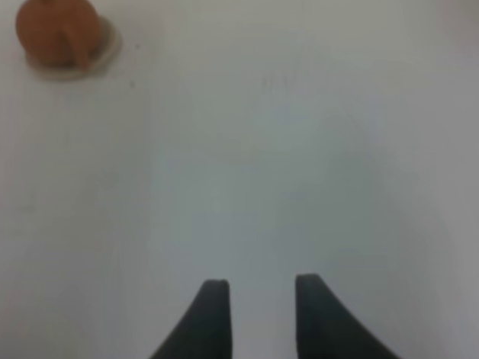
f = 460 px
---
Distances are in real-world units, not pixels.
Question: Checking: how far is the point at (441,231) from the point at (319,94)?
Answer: Straight line: 0.169 m.

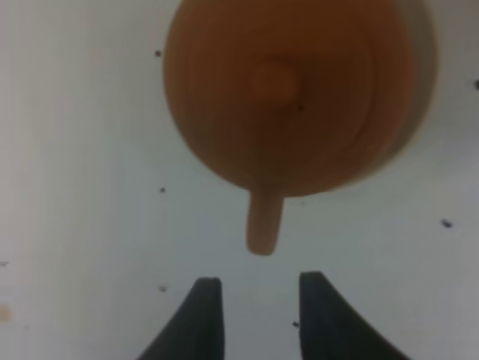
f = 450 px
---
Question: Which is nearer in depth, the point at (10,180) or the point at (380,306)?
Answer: I'd say the point at (380,306).

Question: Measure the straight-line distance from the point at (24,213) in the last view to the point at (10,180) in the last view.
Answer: Around 0.020 m.

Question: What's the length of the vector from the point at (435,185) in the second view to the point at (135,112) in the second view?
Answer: My estimate is 0.144 m.

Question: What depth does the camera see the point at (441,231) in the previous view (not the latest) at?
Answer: Somewhere near 0.348 m.

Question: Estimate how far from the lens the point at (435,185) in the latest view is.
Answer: It's roughly 0.199 m from the lens.

